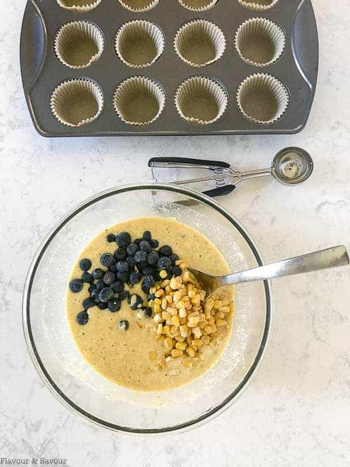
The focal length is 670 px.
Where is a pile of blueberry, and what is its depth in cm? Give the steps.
Location: (125, 272)
Opposite edges: (76, 317), (170, 247)
Span in the image = √((170 - 76)² + (317 - 247)²) = 117 px
Physical span ≈ 13.8 cm
Distance from the camera = focal length × physical span / span in the image = 670 × 13.8 / 117 = 79.0 cm
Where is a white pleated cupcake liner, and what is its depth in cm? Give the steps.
Location: (201, 90)
Opposite edges: (175, 96), (227, 98)
Span in the image = √((227 - 175)² + (98 - 96)²) = 52 px
Physical span ≈ 6.7 cm
Distance from the camera = focal length × physical span / span in the image = 670 × 6.7 / 52 = 86.3 cm
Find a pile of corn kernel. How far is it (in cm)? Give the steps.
Location: (186, 316)
Opposite edges: (177, 262), (195, 360)
Span in the image = √((195 - 177)² + (360 - 262)²) = 100 px
Physical span ≈ 11.6 cm
Distance from the camera = focal length × physical span / span in the image = 670 × 11.6 / 100 = 77.7 cm
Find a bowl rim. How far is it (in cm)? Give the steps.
Location: (41, 365)
Opposite edges: (53, 226), (230, 405)
Span in the image = √((230 - 53)² + (405 - 226)²) = 252 px
Physical span ≈ 29.1 cm
Distance from the camera = focal length × physical span / span in the image = 670 × 29.1 / 252 = 77.4 cm
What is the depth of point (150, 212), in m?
0.823
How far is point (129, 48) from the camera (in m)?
0.887
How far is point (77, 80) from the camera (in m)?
0.847
